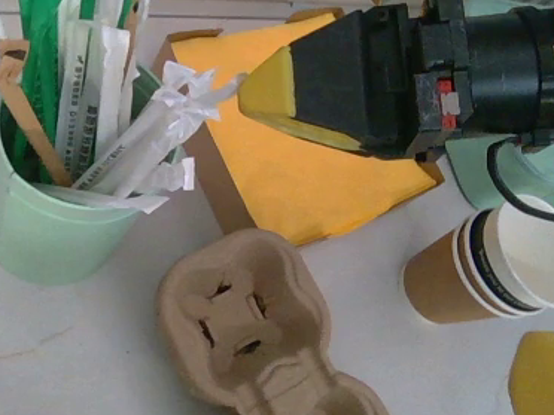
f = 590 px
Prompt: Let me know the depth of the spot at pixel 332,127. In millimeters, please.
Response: 263 millimeters

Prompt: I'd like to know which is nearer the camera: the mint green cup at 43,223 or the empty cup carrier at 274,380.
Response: the mint green cup

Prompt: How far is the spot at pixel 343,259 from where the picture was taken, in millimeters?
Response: 547 millimeters

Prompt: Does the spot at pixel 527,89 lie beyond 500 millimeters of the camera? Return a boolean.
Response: false

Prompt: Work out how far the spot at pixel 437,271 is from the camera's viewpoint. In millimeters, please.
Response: 512 millimeters

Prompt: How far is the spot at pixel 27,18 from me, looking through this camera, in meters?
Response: 0.266 meters

